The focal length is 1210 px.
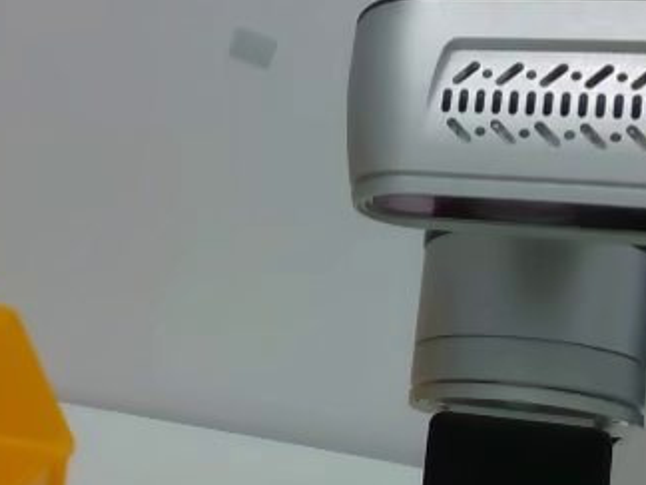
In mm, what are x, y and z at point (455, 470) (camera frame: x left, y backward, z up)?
(-33, -311, -58)

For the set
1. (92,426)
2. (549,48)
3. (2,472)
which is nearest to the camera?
(549,48)

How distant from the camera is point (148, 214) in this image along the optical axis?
0.847 meters

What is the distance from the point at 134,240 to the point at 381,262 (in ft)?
0.569

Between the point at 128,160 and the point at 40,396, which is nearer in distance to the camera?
the point at 40,396

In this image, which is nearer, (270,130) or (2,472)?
(2,472)

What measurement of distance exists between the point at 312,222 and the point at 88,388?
0.203m

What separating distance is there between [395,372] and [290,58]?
224 millimetres

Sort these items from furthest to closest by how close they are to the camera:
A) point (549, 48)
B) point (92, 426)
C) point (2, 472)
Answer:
1. point (92, 426)
2. point (2, 472)
3. point (549, 48)

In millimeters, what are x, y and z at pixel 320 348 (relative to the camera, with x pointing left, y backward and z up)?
(2, -843, -73)

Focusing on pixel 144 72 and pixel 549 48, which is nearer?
pixel 549 48

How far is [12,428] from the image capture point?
54.6 centimetres

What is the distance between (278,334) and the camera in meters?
0.846

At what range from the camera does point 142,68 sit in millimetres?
836

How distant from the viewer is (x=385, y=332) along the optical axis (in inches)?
32.96

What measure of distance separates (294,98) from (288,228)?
0.088m

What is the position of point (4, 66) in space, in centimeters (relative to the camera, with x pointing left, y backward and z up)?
(22.4, -84.7, 12.4)

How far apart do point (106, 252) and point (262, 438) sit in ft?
0.565

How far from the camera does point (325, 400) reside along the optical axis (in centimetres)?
84.6

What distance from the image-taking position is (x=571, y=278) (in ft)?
0.989

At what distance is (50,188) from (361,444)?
0.284 m

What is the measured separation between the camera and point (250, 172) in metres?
0.835

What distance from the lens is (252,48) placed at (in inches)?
32.53
